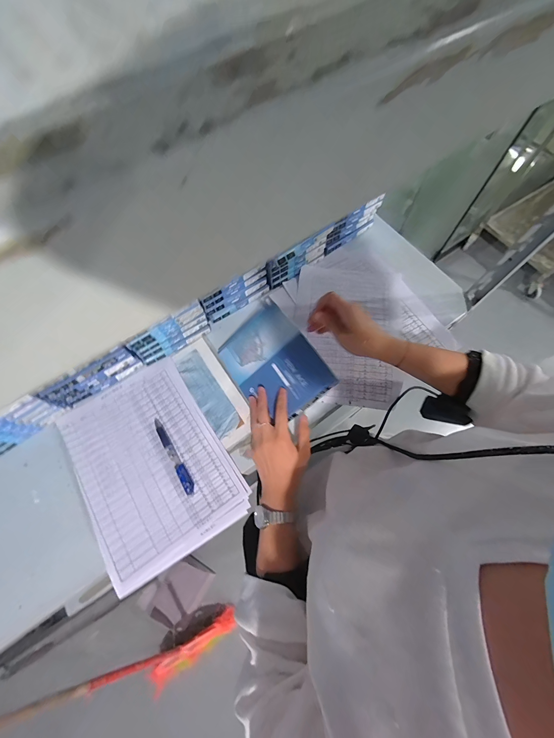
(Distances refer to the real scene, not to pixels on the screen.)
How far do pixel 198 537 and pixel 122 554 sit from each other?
0.11 m

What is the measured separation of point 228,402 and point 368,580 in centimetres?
33.9

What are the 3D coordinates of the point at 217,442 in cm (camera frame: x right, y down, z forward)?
(-10.0, 12.3, 47.9)

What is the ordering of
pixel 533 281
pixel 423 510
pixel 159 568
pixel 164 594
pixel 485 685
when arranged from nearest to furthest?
1. pixel 485 685
2. pixel 423 510
3. pixel 159 568
4. pixel 164 594
5. pixel 533 281

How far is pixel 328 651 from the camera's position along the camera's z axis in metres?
0.21

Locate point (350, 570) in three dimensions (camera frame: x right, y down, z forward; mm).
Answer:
(62, 169, 239)

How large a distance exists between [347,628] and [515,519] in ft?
0.47

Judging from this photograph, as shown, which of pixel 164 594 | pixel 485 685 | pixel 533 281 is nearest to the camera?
pixel 485 685

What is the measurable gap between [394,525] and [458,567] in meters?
0.06

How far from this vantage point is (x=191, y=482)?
0.45 m

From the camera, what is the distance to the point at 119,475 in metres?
0.46

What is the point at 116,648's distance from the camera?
1109 mm

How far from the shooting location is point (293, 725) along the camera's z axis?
266 mm

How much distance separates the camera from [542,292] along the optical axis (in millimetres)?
1685

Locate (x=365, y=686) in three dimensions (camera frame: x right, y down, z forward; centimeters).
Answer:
(5.7, 20.5, 18.4)

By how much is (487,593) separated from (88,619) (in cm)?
102.1

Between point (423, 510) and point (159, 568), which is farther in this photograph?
point (159, 568)

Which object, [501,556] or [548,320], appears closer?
[501,556]

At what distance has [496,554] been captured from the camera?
0.19 metres

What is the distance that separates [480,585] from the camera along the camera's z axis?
0.597 feet

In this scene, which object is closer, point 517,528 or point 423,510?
point 517,528

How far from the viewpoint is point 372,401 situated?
1.642 feet

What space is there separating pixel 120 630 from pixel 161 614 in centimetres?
14.6
